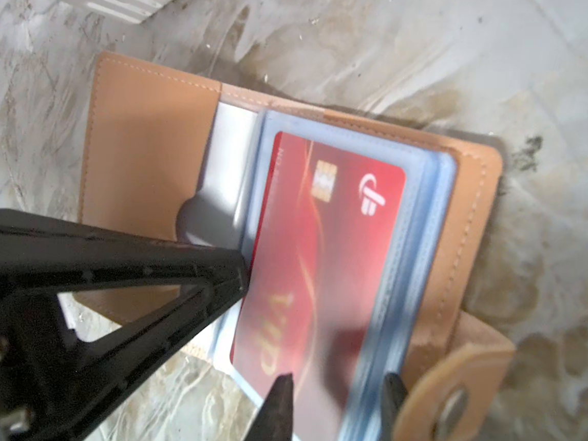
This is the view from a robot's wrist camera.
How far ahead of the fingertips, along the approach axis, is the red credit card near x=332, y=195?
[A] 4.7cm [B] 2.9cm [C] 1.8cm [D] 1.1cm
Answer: B
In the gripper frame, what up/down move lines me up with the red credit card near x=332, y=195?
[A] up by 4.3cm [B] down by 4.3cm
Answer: A
